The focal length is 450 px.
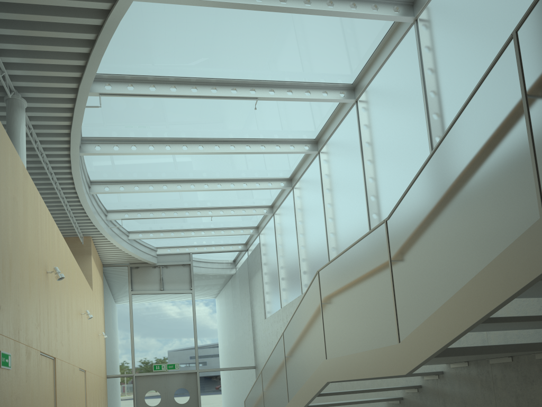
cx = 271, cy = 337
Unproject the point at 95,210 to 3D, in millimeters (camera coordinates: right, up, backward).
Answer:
(-3912, 2833, -9996)

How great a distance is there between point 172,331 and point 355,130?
356 inches

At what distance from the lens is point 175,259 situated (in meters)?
14.9

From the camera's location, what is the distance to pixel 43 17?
180 inches

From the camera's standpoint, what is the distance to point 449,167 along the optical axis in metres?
2.85

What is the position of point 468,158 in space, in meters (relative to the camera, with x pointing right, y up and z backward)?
(1.18, 1.07, -2.68)

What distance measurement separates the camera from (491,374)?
4.68 m

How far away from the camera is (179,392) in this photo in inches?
567

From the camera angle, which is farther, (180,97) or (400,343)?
(180,97)

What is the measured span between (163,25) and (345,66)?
9.13ft

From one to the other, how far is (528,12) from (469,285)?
1.37 meters

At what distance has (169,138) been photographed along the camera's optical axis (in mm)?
8110

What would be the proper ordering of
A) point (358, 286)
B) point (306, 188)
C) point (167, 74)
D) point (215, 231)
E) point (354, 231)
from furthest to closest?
point (215, 231), point (306, 188), point (354, 231), point (167, 74), point (358, 286)

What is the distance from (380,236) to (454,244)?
3.13ft

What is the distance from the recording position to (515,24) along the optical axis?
167 inches

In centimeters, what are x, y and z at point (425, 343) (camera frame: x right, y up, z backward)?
(108, -3, -315)

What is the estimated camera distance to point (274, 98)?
6.97 m

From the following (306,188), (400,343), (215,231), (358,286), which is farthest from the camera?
(215,231)

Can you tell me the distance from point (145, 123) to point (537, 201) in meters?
6.96

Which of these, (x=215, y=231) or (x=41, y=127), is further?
(x=215, y=231)

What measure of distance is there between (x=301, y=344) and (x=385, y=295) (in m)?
2.18

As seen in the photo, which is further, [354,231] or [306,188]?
[306,188]

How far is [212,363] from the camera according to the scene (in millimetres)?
14744
